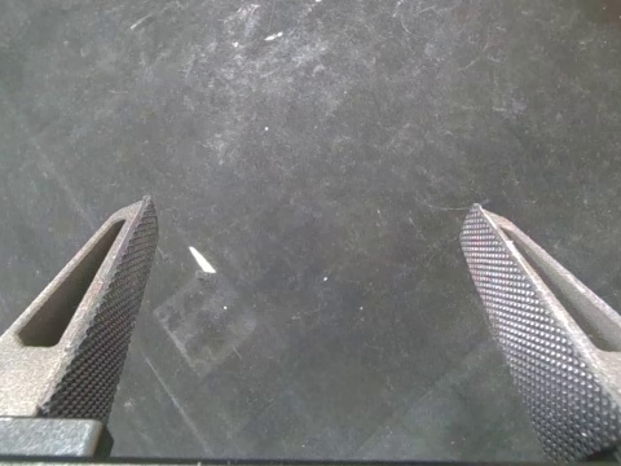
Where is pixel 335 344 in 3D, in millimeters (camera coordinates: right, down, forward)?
(13, 58, 220)

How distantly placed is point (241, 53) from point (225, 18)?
0.100ft

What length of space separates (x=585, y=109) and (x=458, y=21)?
8.1cm

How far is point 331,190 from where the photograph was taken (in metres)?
0.238

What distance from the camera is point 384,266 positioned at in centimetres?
22.3

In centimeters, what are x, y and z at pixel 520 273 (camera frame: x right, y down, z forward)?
(5.0, 1.0, 10.4)

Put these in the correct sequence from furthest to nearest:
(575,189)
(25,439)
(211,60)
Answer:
(211,60)
(575,189)
(25,439)

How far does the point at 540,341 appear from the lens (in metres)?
0.096

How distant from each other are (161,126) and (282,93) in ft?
0.275

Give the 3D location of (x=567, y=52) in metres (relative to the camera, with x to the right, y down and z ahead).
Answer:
(0.130, -0.092, 0.224)

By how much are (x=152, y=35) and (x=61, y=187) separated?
0.404 ft

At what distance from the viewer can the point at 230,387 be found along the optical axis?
22.8 cm

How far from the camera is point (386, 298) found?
220 mm

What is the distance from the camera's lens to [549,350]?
0.304ft

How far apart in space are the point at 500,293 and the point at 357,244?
118 millimetres

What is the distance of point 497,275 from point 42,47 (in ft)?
1.160

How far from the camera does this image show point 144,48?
28.6cm

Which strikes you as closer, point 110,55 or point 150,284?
point 150,284

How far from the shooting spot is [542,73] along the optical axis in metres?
0.225

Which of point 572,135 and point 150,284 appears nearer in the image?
point 572,135

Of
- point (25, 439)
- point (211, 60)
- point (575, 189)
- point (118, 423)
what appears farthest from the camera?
point (211, 60)

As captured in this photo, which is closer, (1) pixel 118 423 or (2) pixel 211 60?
(1) pixel 118 423

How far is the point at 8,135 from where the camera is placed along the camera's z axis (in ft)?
0.971
